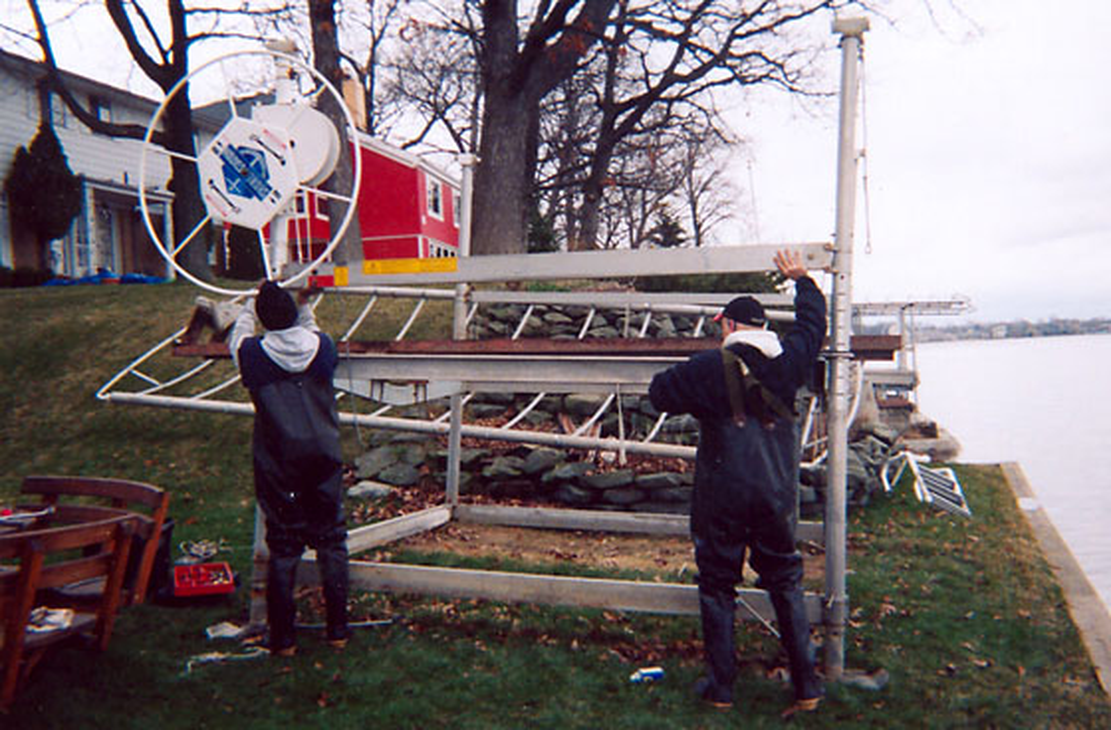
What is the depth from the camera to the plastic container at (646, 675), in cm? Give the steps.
Opposite edges: (629, 676), (665, 673)
Actual size parallel to the image plane ≈ 20.3 cm
Size in the image = √((665 - 629)² + (676 - 673)²) = 36 px
Focal length ≈ 780 px
Depth = focal length · actual size / size in the image = 780 · 20.3 / 36 = 439.8 cm
